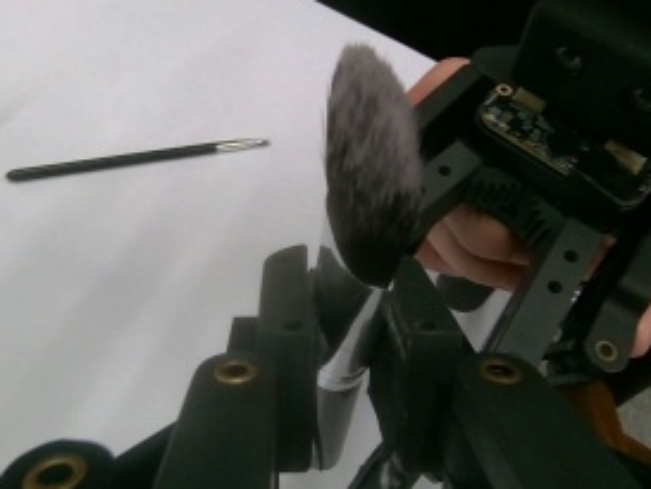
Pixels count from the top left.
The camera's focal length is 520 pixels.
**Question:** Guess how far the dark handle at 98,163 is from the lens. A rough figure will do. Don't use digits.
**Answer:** twenty-seven centimetres

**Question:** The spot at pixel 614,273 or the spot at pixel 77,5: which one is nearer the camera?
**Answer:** the spot at pixel 614,273

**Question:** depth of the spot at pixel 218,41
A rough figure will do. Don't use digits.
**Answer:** thirty-seven centimetres

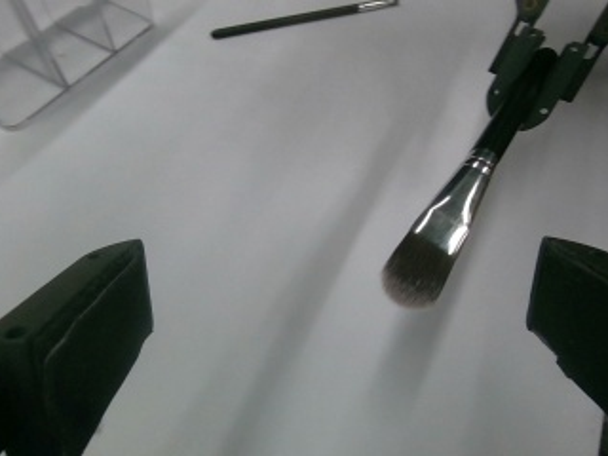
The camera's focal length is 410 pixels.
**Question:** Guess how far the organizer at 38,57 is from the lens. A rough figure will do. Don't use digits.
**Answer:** twenty-two centimetres

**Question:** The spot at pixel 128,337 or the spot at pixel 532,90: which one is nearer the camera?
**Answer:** the spot at pixel 128,337

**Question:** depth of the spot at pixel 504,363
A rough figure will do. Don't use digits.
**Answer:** nineteen centimetres

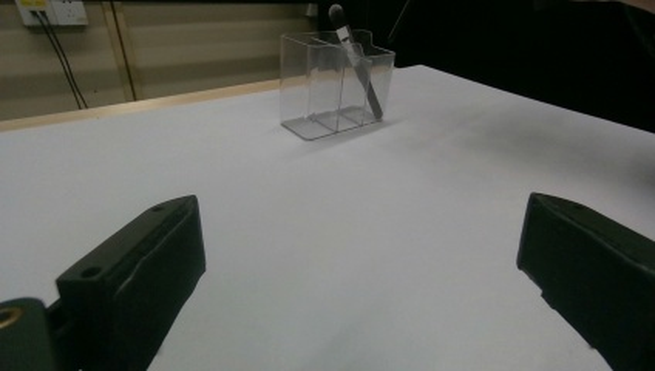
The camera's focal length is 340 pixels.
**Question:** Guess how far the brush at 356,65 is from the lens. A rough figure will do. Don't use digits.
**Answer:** thirty-six centimetres

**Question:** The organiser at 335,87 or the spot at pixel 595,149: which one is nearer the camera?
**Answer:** the organiser at 335,87

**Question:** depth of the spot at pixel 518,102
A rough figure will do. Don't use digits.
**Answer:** fifty-five centimetres

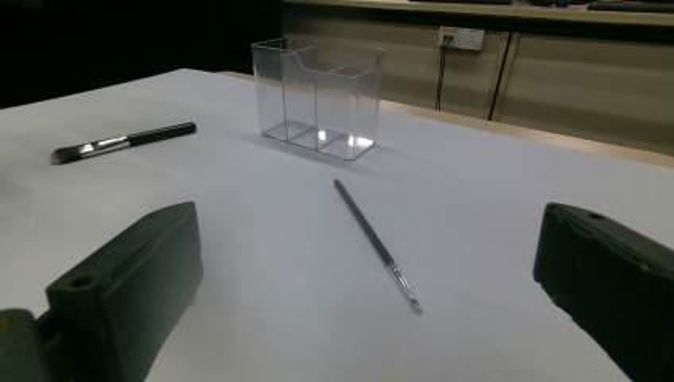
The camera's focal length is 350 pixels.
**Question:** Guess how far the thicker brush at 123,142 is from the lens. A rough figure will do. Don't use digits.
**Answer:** thirty-seven centimetres

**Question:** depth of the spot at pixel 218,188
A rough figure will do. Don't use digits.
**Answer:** thirty centimetres

